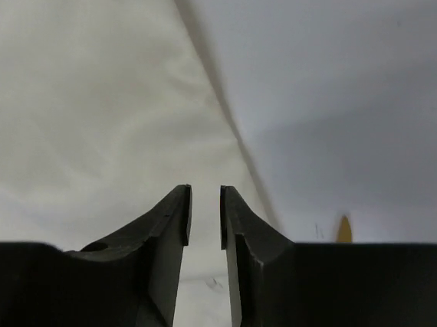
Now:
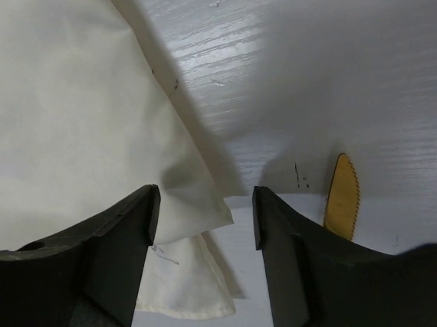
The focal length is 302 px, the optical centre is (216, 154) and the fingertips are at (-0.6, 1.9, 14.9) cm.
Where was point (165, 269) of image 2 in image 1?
[218, 304]
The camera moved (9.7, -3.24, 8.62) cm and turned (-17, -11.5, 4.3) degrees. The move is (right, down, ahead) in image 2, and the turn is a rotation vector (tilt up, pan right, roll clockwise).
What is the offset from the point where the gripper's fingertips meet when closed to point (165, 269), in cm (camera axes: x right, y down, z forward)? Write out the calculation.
Same point in image 1: (218, 304)
Lens distortion: small
Without the rotation = (218, 304) rotated by (17, 11.5, -4.3) degrees = (284, 203)
Shift in x = 284 - 165 = 119 px
Pixels from centre = 284 - 216 = 68 px
Depth = (focal length * move right - pixels from centre * move ahead) / shift = (302 * 9.7 - 68 * 8.62) / 119 = (2929.4 - 586.16) / 119 = 2343.24 / 119 = 19.7 cm
Right of the camera = (x - centre x) * depth / focal length = (165 - 216) * 19.7 / 302 = -3.3 cm
Down from the camera = (y - centre y) * depth / focal length = (269 - 154) * 19.7 / 302 = 7.5 cm
Offset = (right, down, depth) - fingertips = (-3.3, 7.5, 19.7) - (-0.6, 1.9, 14.9) = (-2.7, 5.6, 4.8) cm
Between the fingers? no
